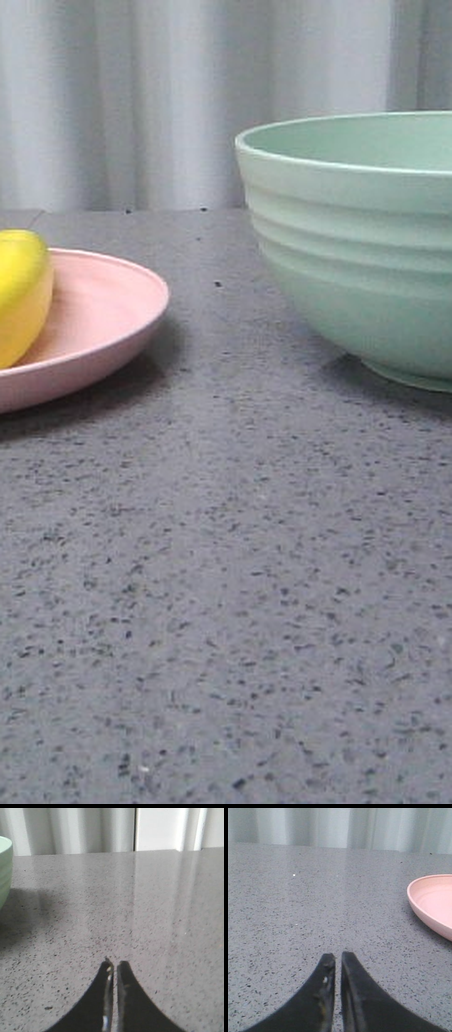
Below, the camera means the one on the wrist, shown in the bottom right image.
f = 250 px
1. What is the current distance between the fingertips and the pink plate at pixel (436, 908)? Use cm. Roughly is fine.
26 centimetres.
